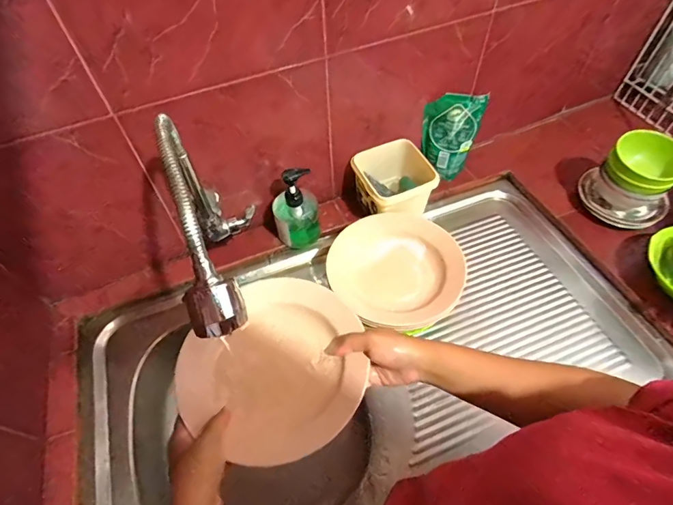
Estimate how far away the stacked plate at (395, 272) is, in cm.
68.2
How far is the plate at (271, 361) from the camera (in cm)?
46.6
